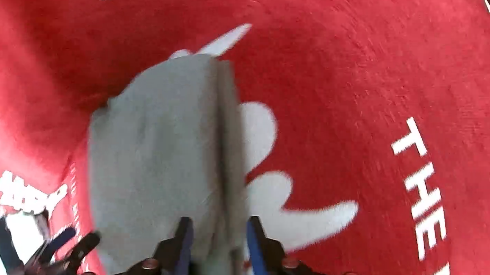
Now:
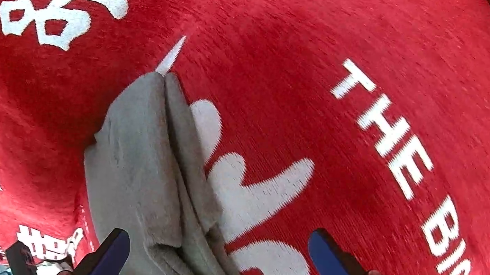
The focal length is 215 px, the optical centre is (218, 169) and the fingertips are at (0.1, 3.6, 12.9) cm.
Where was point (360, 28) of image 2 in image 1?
[428, 90]
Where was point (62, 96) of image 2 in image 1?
[85, 51]
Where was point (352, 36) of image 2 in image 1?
[420, 96]
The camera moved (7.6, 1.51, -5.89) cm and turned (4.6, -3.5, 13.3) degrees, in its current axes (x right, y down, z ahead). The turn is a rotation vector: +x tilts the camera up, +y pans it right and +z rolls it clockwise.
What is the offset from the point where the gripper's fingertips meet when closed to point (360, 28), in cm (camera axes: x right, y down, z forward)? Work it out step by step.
Same point in image 1: (428, 90)
Lens distortion: too large to triangulate
Depth ~ 11.2 cm
Right of the camera ~ 11.1 cm
Down from the camera ~ -11.0 cm
From the fingertips = (right, down, depth) - fingertips = (11.1, -11.0, 11.2) - (0.1, 3.6, 12.9) = (11.0, -14.6, -1.7) cm
Would the fingertips close on that exact spot? no
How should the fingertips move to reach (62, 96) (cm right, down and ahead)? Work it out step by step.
Same point in image 1: (85, 51)
Lens distortion: too large to triangulate
Depth ~ 22.3 cm
Right of the camera ~ -21.2 cm
Down from the camera ~ -9.9 cm
From the fingertips = (right, down, depth) - fingertips = (-21.2, -9.9, 22.3) - (0.1, 3.6, 12.9) = (-21.3, -13.5, 9.4) cm
Would the fingertips close on that exact spot? no
